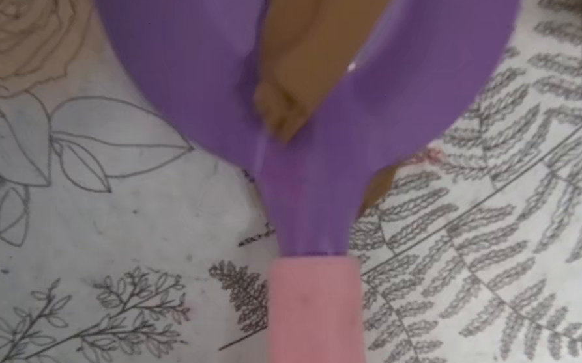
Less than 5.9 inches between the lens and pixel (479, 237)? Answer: Yes
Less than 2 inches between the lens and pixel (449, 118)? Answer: No
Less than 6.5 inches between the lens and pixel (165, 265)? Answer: Yes
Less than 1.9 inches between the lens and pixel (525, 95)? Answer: No
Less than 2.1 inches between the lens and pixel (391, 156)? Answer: No
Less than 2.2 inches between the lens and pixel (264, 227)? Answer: No
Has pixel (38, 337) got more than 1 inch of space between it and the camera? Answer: Yes
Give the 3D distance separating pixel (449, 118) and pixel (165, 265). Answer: 2.4 inches
